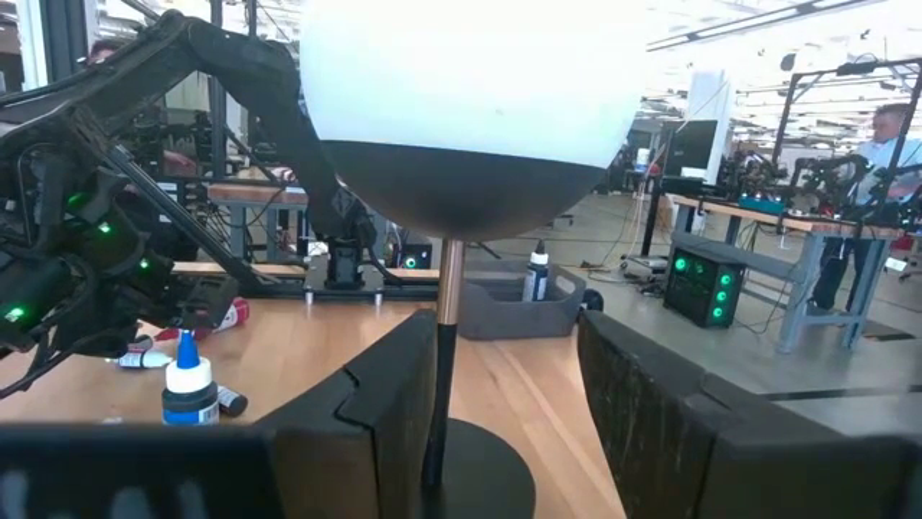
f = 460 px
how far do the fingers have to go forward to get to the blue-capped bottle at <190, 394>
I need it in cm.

17.0 cm.

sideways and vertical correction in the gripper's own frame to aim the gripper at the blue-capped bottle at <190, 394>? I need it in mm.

200 mm left, 146 mm down.

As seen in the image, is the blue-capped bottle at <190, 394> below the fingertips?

Yes.

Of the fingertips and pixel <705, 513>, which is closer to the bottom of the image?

Pixel <705, 513>.

